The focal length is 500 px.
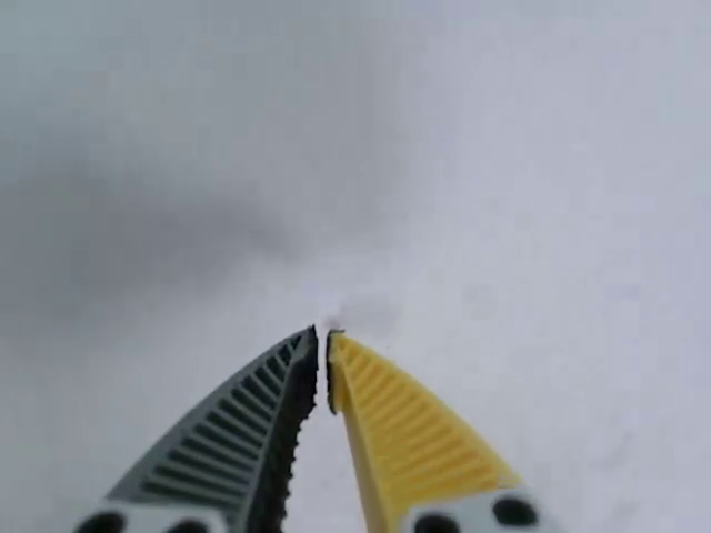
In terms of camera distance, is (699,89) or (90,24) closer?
(90,24)

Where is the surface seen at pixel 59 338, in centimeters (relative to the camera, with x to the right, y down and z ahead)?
(-8.6, 2.0, 14.6)

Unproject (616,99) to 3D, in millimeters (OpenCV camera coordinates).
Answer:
(98, -63, 189)

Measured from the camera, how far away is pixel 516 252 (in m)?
0.176

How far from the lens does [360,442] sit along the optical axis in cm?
10.1

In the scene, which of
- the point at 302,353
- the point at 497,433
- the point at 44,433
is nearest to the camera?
the point at 302,353

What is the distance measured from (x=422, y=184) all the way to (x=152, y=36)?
97mm

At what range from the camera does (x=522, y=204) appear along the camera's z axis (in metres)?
0.178

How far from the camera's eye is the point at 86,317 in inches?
5.81

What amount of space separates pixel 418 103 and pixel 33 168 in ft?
0.398

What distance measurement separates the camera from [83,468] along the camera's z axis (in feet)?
0.480

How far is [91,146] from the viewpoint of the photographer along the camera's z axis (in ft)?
0.494

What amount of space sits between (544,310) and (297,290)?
0.287 feet

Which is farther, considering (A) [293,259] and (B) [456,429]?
(A) [293,259]

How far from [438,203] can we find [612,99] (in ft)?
0.268

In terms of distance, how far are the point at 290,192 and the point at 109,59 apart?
67 millimetres

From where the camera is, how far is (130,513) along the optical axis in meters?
0.074

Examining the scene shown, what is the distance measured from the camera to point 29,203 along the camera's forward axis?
14.6cm

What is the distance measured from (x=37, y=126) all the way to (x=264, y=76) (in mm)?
69

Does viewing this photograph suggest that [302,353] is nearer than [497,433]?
Yes

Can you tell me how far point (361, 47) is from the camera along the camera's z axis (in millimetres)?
169

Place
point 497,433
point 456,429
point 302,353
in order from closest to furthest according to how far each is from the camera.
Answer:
point 456,429 < point 302,353 < point 497,433

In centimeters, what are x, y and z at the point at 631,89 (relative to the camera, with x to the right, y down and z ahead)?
(10.5, -6.8, 19.1)
